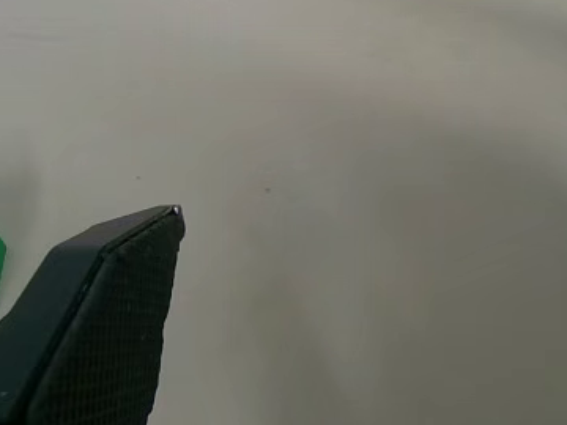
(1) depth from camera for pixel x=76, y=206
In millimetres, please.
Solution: 228 mm or so.
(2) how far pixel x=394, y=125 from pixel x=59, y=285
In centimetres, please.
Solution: 17.2 cm
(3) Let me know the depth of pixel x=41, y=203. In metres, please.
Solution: Close to 0.233 m.
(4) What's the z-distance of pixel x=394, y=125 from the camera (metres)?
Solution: 0.226 m or so.
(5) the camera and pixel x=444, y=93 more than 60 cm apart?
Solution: No
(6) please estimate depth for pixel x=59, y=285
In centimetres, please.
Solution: Roughly 7.3 cm from the viewpoint.
